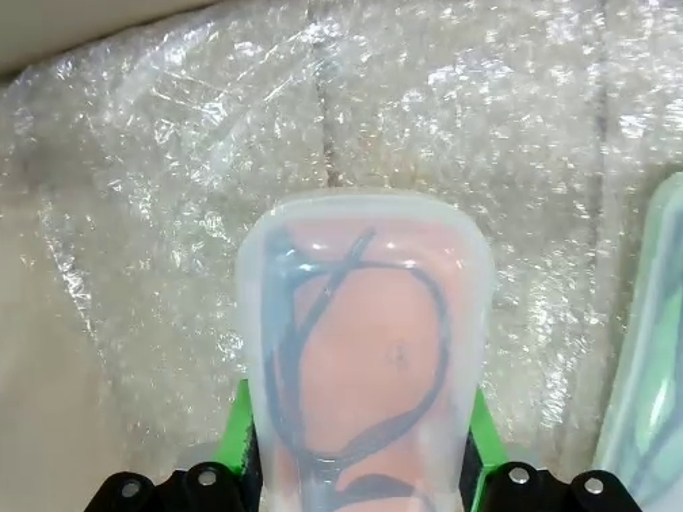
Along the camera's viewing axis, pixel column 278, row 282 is 112 mm out.
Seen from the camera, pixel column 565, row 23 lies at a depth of 131 mm.
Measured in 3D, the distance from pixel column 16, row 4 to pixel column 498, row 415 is 216 mm.
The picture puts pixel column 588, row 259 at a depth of 159 mm.
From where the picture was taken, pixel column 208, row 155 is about 168 mm away.
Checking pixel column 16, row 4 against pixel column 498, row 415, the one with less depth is pixel column 16, row 4.
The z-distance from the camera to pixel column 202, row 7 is 143 mm.
